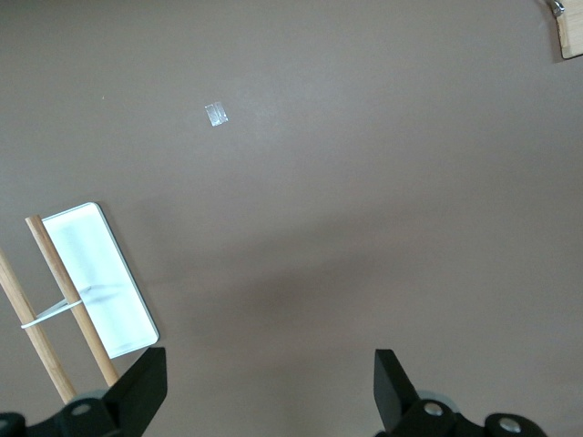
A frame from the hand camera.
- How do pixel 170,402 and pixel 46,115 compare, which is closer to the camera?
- Pixel 46,115
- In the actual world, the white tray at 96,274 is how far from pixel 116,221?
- About 3.6 inches
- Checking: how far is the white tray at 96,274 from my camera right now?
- About 21.4 inches
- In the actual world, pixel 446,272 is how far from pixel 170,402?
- About 19.9 inches
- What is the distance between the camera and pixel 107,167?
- About 20.5 inches
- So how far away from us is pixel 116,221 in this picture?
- About 21.0 inches
